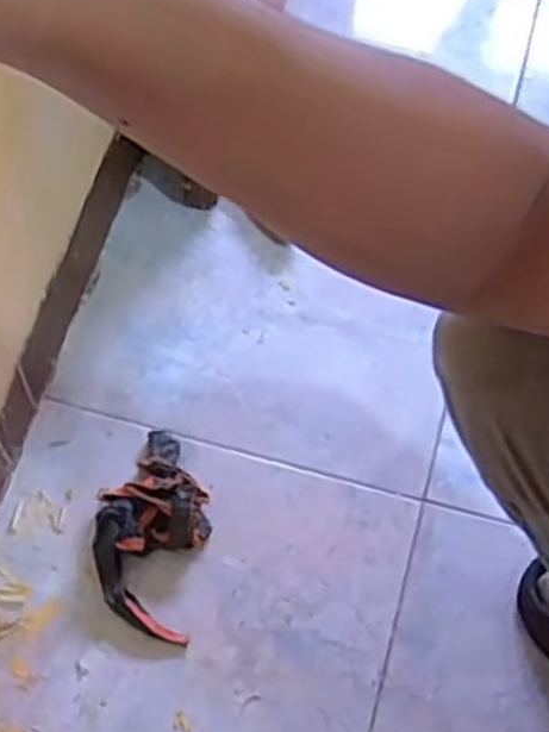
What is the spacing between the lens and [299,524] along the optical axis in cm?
81.9

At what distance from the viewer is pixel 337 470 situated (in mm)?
856

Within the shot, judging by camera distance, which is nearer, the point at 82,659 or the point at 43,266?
the point at 82,659

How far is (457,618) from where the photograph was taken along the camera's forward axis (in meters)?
0.788

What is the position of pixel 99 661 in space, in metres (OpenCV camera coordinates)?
(-0.153, 0.260, 0.727)

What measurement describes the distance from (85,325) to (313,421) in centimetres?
26.0

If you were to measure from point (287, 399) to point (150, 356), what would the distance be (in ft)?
0.483

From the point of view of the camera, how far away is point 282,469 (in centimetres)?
85.2

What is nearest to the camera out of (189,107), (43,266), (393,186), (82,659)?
(189,107)

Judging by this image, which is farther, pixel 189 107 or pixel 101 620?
pixel 101 620

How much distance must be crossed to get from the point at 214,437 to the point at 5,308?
0.787 ft

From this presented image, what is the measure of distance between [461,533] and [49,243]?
46.3cm

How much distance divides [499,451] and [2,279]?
435 mm

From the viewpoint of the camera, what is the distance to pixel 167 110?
273 millimetres

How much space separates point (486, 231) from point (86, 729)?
1.781ft

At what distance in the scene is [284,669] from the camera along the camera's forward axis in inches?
29.25

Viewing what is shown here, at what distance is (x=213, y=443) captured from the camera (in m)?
0.856

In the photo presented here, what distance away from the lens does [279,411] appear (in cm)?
88.6

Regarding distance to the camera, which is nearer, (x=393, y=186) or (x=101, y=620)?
(x=393, y=186)

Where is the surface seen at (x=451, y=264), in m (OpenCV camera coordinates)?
(0.068, -0.037, 0.371)

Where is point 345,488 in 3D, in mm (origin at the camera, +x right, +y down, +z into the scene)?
(67, 120, 846)

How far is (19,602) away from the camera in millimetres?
748

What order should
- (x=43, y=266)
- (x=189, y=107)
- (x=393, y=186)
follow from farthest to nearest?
(x=43, y=266) > (x=393, y=186) > (x=189, y=107)
